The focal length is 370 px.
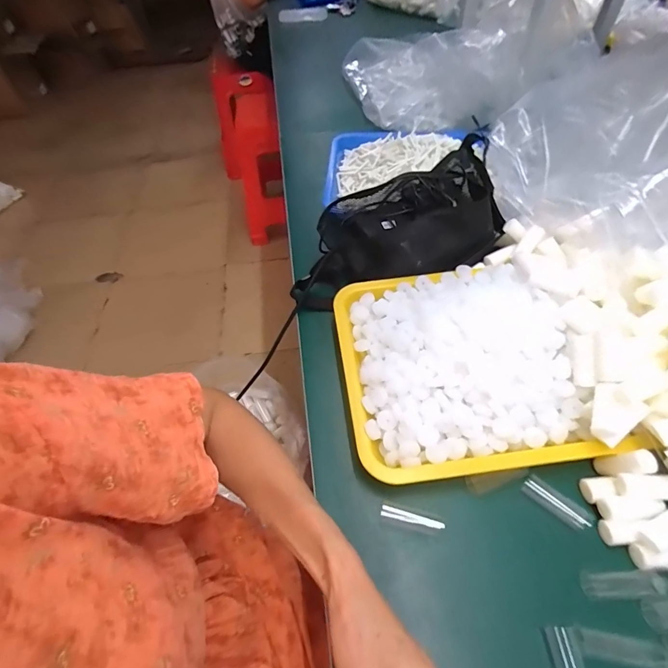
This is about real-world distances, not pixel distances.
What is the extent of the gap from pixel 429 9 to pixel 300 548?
64.84 inches

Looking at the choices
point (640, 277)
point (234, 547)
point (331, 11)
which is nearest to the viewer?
point (640, 277)

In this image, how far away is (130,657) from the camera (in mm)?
226

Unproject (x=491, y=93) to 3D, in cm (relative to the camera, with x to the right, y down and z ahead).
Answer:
(28.8, -44.1, 68.4)

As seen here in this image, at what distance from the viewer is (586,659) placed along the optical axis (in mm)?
289

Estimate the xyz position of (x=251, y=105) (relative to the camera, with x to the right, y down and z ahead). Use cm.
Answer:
(-33.3, -92.5, 151.4)

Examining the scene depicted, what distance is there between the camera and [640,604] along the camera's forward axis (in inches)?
12.22

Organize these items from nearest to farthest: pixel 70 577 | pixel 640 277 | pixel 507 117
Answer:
pixel 70 577 → pixel 640 277 → pixel 507 117

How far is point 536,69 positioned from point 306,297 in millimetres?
555

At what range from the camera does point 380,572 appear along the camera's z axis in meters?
0.340

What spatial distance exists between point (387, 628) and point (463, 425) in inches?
7.54

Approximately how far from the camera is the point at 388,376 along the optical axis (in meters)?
0.407

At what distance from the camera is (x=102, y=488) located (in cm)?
22.9

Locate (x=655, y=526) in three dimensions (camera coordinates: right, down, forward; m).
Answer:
(0.282, 0.169, 0.328)

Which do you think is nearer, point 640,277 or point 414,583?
point 414,583

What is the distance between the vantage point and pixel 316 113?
3.402 feet

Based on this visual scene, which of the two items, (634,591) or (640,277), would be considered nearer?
(634,591)

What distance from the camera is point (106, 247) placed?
6.458 feet

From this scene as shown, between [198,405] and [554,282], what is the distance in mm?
419

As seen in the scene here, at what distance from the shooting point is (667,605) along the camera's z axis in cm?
30.1

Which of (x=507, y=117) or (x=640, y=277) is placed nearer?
(x=640, y=277)

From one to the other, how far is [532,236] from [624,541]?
1.154 ft

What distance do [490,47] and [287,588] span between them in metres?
0.827
